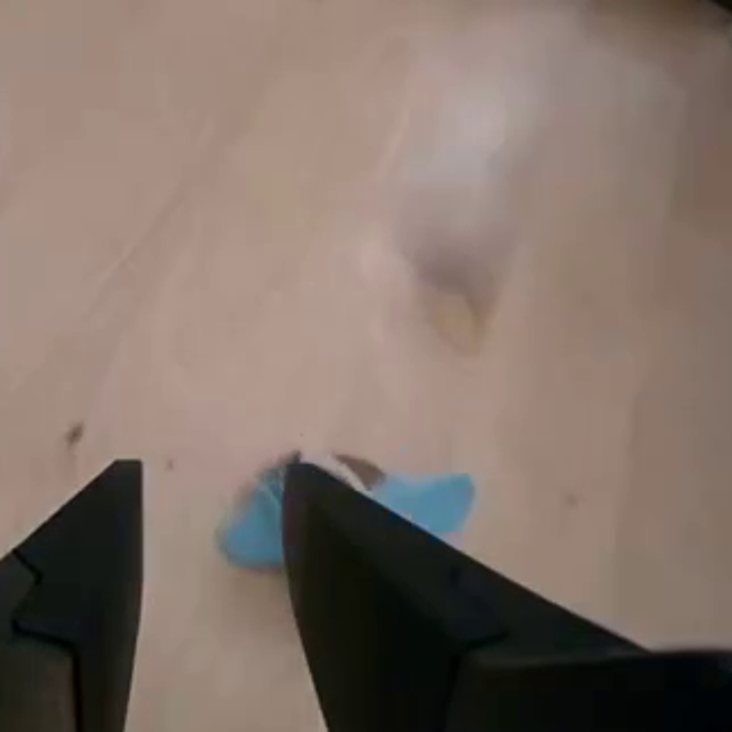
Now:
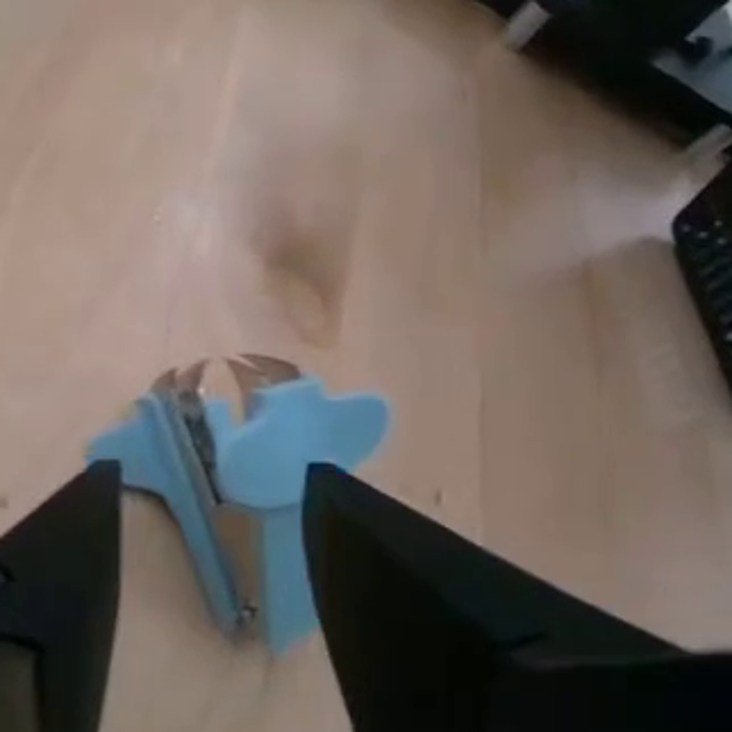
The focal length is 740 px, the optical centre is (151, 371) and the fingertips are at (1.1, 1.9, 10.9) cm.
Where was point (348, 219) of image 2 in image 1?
[511, 234]
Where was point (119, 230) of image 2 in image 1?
[285, 242]
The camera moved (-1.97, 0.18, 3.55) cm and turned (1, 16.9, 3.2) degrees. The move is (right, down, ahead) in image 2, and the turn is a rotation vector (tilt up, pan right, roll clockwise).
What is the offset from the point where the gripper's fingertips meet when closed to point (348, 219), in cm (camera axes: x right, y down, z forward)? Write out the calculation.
Same point in image 1: (511, 234)
Lens distortion: small
With the camera's turn undone = (511, 234) rotated by (-1, -16.9, -3.2) degrees = (261, 247)
Parallax in x = 261 - 348 = -87 px
Pixels from centre = 261 - 151 = 110 px
Depth = (focal length * move right - pixels from centre * move ahead) / parallax = (740 * (-1.97) - 110 * 3.55) / (-87) = (-1457.8 - 390.5) / (-87) = -1848.3 / (-87) = 21.2 cm
Right of the camera = (x - centre x) * depth / focal length = (348 - 151) * 21.2 / 740 = 5.6 cm
Down from the camera = (y - centre y) * depth / focal length = (219 - 371) * 21.2 / 740 = -4.4 cm
From the fingertips = (right, down, depth) - fingertips = (5.6, -4.4, 21.2) - (1.1, 1.9, 10.9) = (4.5, -6.3, 10.3) cm
Between the fingers? no
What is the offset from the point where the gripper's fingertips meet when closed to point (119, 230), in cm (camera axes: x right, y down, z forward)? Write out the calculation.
Same point in image 1: (285, 242)
Lens distortion: small
With the camera's turn undone = (285, 242) rotated by (-1, -16.9, -3.2) degrees = (58, 255)
Parallax in x = 58 - 119 = -61 px
Pixels from centre = 58 - 151 = -93 px
Depth = (focal length * move right - pixels from centre * move ahead) / parallax = (740 * (-1.97) - (-93) * 3.55) / (-61) = (-1457.8 - (-330.15)) / (-61) = -1127.65 / (-61) = 18.5 cm
Right of the camera = (x - centre x) * depth / focal length = (119 - 151) * 18.5 / 740 = -0.8 cm
Down from the camera = (y - centre y) * depth / focal length = (230 - 371) * 18.5 / 740 = -3.5 cm
From the fingertips = (right, down, depth) - fingertips = (-0.8, -3.5, 18.5) - (1.1, 1.9, 10.9) = (-1.9, -5.4, 7.6) cm
Between the fingers? no
